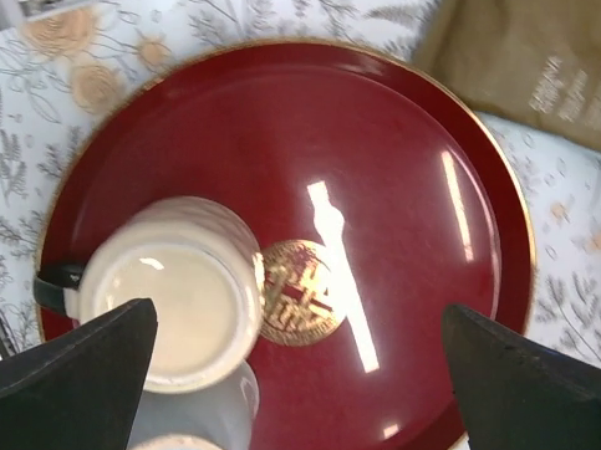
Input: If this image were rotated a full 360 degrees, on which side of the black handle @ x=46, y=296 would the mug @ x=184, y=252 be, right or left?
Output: right
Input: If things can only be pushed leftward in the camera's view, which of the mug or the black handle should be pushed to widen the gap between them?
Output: the black handle
